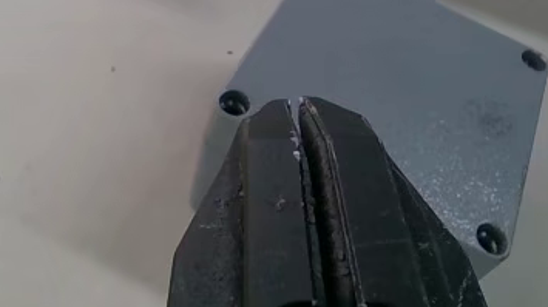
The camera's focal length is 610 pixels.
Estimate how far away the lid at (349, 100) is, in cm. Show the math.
Physical span ≈ 7.7 cm
Edges: (234, 73), (531, 145)
Span in the image = √((531 − 234)² + (145 − 73)²) = 306 px
Distance from the camera = focal length × physical span / span in the image = 610 × 7.7 / 306 = 15.3 cm
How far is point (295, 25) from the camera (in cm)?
16.2
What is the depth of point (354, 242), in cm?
6.2
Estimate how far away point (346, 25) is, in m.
0.165
